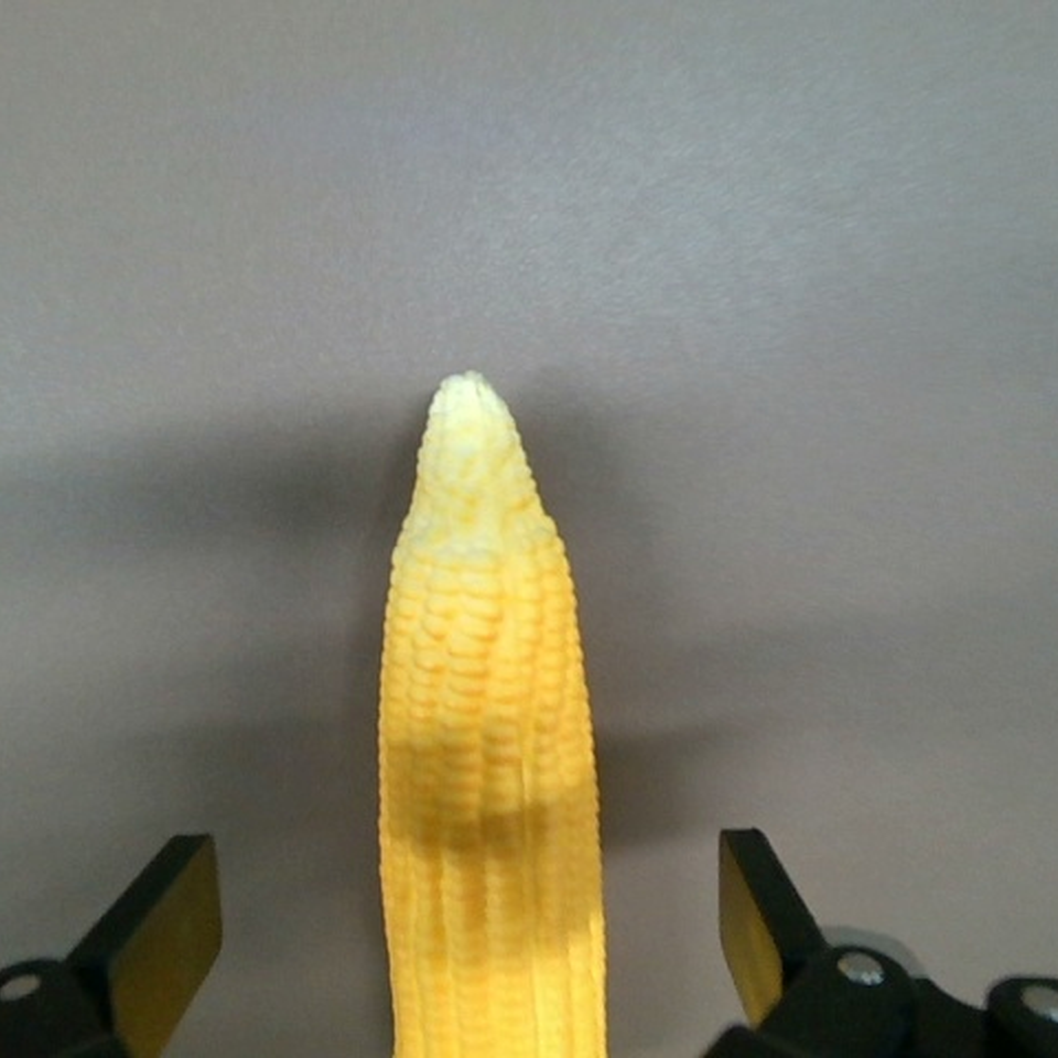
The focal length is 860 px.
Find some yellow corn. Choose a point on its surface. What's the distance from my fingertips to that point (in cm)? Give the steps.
Where the fingertips would meet: at (471, 843), depth ≈ 16.4 cm
Yellow corn: at (490, 838), depth ≈ 16.6 cm
Ahead = object depth - fingertip depth = 16.6 - 16.4 = 0.2 cm
Right of the fingertips ≈ 0.4 cm
Down from the fingertips ≈ 0.0 cm
Distance = √(ahead² + right² + down²) = √(0.2² + 0.4² + 0.0²) = 0.4 cm
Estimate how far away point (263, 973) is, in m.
0.223
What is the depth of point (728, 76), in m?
0.178
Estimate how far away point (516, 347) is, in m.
0.189
